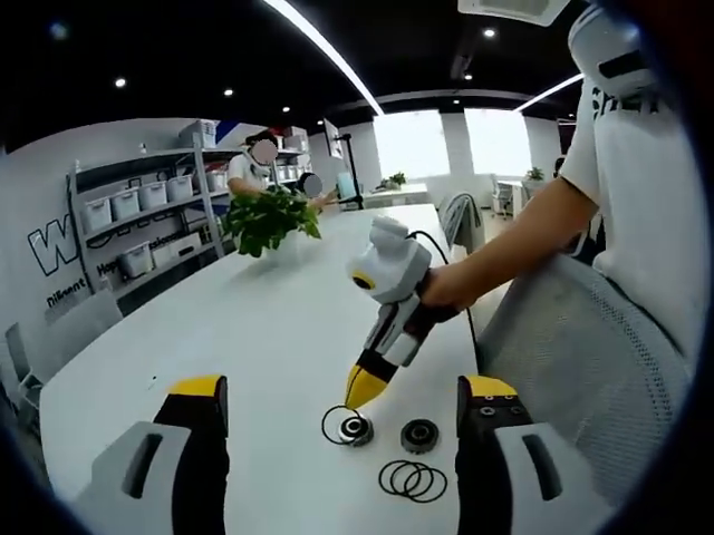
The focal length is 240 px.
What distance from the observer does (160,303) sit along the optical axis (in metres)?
0.713

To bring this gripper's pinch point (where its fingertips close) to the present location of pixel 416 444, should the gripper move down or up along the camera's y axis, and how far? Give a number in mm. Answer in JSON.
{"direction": "down", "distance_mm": 123}

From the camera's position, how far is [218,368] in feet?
1.214

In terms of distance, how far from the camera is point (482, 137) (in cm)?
433.7

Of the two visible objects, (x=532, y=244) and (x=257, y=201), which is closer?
(x=532, y=244)

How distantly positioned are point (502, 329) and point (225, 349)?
513 millimetres

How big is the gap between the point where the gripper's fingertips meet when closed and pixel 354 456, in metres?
0.174

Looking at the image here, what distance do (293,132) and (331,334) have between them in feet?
15.600

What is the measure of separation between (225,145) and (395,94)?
11.234ft

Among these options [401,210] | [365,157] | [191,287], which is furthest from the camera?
[365,157]

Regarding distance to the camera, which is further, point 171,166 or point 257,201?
point 171,166

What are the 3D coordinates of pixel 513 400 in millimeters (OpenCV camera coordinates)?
(67, 54, 72)

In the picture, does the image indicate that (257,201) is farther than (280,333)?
Yes

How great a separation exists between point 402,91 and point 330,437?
5.267 metres

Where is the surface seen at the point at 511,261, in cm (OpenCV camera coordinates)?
(19.2, -1.5, 24.1)

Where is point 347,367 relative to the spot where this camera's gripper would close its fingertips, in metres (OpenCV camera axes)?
(-0.013, 0.089, 0.237)

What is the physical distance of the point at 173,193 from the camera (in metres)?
1.672

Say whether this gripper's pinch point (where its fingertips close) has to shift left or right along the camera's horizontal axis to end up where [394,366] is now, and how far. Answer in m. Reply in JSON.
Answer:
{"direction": "right", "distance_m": 0.035}

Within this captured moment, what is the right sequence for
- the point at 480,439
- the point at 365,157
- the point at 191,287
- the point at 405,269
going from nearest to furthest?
1. the point at 480,439
2. the point at 405,269
3. the point at 191,287
4. the point at 365,157

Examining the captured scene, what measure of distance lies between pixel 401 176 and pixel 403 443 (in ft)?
15.037

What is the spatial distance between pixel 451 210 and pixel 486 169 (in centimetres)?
503.5

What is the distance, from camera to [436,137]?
4.659m

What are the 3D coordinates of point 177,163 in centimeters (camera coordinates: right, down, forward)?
(-207.7, -130.6, 198.4)

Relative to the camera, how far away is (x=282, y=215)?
78.0 cm

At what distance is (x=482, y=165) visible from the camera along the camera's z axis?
4584mm

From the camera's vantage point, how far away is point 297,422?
260mm

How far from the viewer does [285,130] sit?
155.47 inches
